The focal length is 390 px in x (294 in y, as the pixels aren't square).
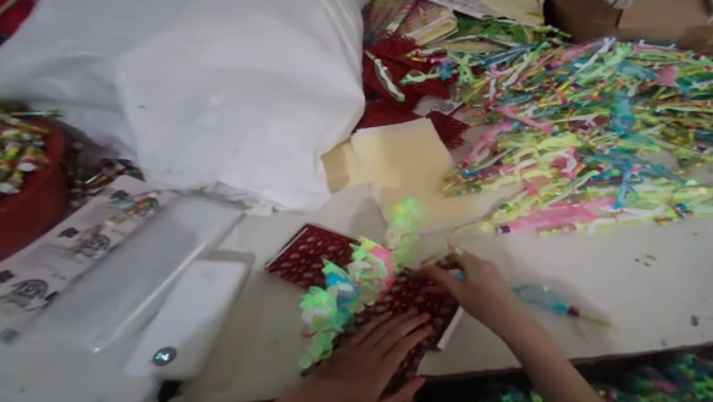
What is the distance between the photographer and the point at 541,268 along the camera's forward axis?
0.509 m

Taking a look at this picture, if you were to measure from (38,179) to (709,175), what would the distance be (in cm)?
97.2

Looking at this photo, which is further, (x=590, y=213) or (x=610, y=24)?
(x=610, y=24)

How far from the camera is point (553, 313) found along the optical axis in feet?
1.535

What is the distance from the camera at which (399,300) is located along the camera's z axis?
0.506m

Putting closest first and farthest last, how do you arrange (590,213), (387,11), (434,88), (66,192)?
(590,213)
(66,192)
(434,88)
(387,11)

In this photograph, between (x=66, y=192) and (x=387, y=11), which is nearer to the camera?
(x=66, y=192)

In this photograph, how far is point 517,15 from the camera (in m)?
0.793

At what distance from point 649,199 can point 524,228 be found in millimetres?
219

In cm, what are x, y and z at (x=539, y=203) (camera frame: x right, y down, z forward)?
(27.1, 0.7, 54.8)

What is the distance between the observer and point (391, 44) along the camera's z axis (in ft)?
2.594

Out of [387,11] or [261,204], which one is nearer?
[261,204]

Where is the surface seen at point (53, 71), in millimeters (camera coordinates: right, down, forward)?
(-376, -219, 517)

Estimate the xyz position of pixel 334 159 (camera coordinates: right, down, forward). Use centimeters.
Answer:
(-3.7, -9.8, 67.8)

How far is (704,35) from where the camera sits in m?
0.618

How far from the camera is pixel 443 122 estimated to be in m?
0.720

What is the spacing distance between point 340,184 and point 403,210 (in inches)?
10.52

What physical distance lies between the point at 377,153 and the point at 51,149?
44.1cm

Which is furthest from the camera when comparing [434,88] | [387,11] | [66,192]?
[387,11]

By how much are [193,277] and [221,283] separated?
3.6 centimetres

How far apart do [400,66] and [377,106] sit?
0.132m

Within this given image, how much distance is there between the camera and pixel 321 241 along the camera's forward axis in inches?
22.19

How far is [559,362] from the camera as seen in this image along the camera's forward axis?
1.112 feet
